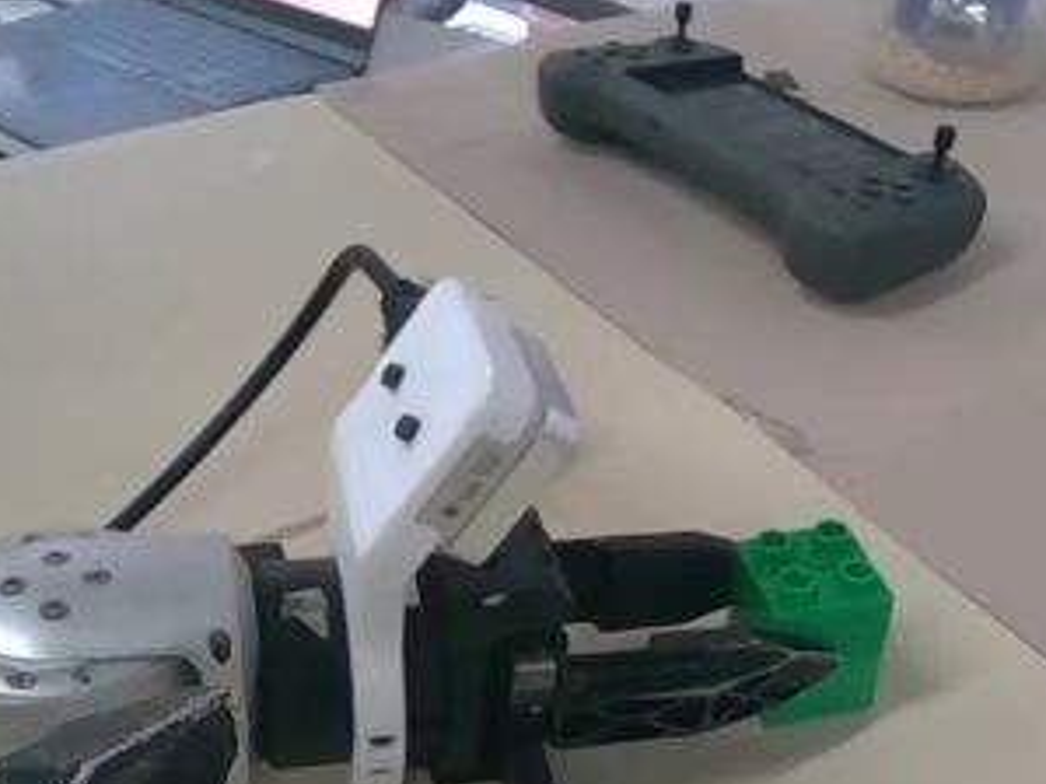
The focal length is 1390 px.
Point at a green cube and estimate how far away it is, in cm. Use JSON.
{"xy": [813, 582], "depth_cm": 33.1}
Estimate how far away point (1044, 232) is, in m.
0.572
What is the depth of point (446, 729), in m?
0.303
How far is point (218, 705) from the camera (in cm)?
10.0
